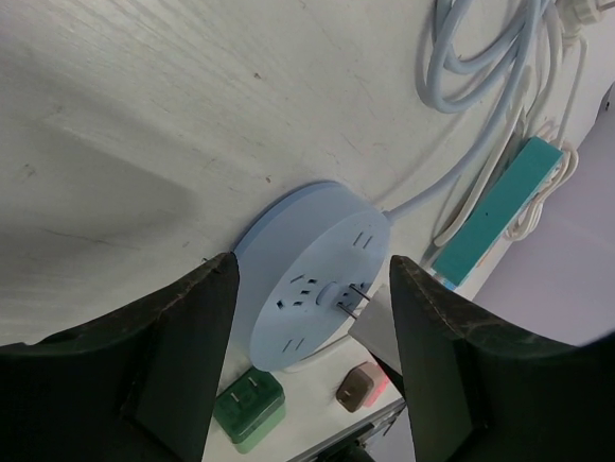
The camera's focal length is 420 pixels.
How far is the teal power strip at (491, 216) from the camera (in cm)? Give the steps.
Physical span ≈ 15.6 cm
Endpoints: (444, 278), (549, 144)
Span in the image = sqrt((549 - 444)^2 + (278 - 144)^2) = 170 px
Distance from the camera = focal length * physical span / span in the image = 420 * 15.6 / 170 = 38.5 cm
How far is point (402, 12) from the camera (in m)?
0.18
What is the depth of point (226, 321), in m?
0.13
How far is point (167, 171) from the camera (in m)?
0.14
